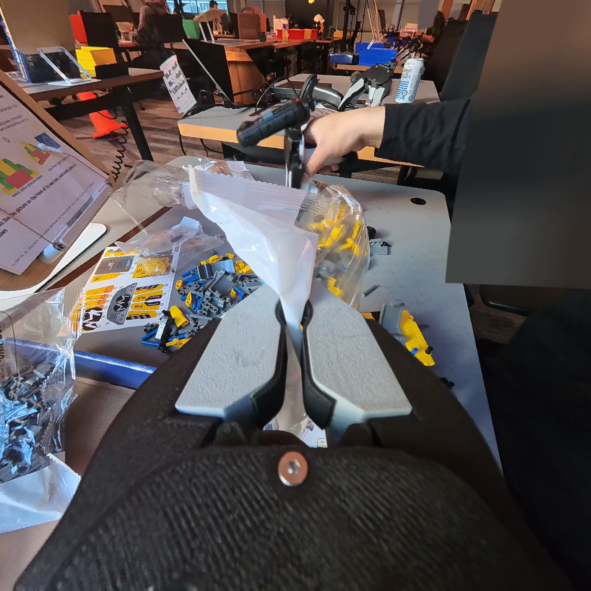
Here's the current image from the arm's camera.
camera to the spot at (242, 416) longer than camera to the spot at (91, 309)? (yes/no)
No
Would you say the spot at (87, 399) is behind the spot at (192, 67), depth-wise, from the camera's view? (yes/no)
No
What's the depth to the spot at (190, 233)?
47.2 centimetres
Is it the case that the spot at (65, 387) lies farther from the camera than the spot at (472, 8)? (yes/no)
No
